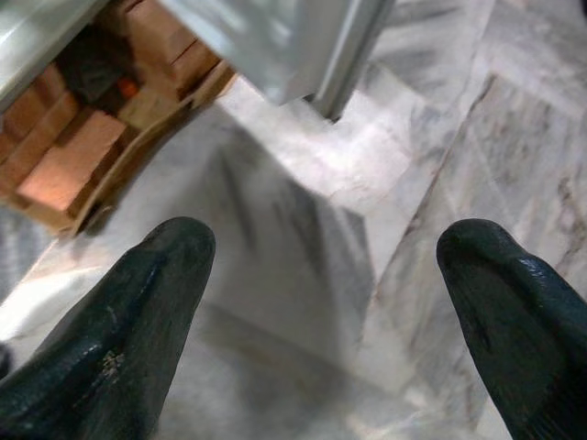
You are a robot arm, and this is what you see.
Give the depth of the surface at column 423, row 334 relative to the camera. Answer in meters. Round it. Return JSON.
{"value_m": 0.79}

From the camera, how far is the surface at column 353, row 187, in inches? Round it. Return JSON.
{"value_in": 34}

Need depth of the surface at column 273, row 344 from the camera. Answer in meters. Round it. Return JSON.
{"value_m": 0.73}

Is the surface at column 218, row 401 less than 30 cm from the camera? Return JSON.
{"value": false}

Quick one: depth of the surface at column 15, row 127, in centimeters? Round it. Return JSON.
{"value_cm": 58}

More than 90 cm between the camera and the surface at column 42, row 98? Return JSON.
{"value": false}

